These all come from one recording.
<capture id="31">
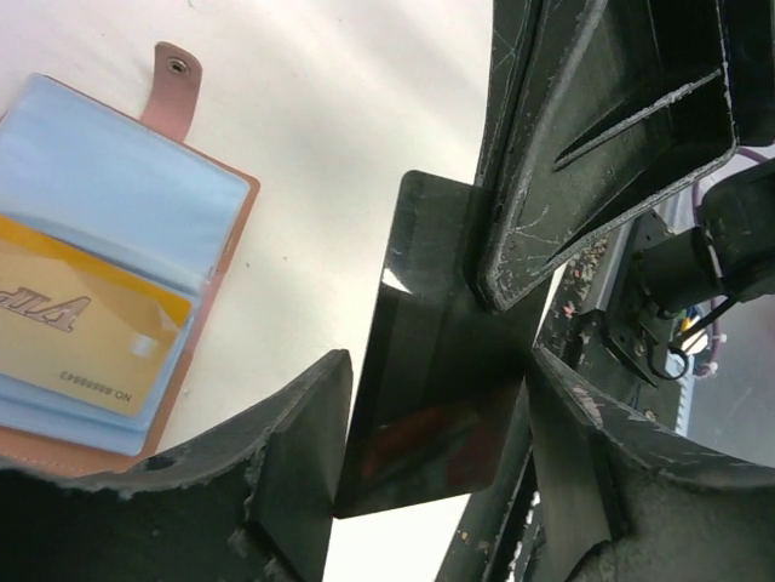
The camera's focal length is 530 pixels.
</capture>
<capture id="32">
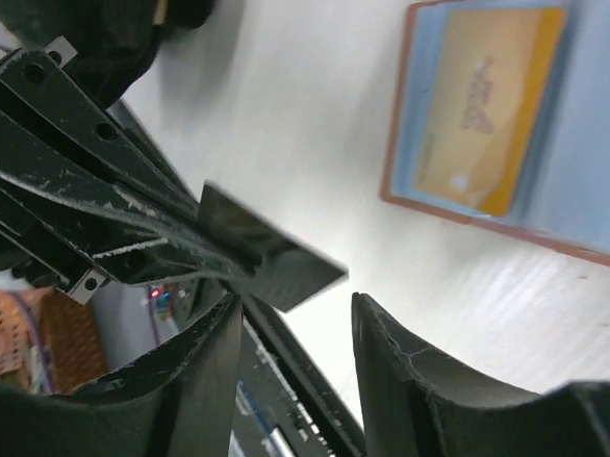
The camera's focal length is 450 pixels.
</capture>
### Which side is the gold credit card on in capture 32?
Right.

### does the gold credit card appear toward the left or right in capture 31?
Left.

